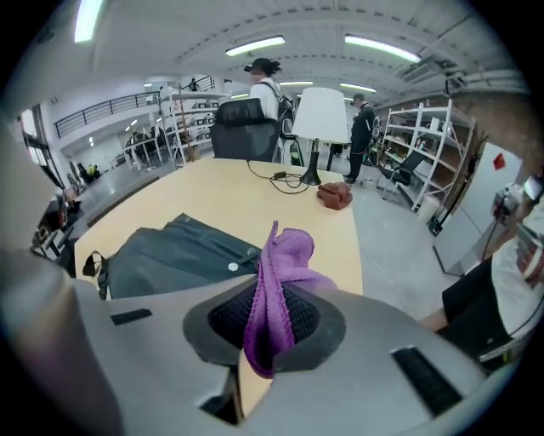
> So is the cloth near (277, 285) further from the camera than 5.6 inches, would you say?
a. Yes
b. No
b.
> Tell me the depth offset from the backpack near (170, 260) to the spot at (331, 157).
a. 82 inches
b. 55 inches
a.
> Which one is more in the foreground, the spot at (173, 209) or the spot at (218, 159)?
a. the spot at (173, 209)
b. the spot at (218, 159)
a.
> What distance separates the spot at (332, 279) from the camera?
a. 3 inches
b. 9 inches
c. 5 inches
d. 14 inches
b.
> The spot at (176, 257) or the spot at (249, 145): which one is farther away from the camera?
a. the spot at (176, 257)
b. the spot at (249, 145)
b.
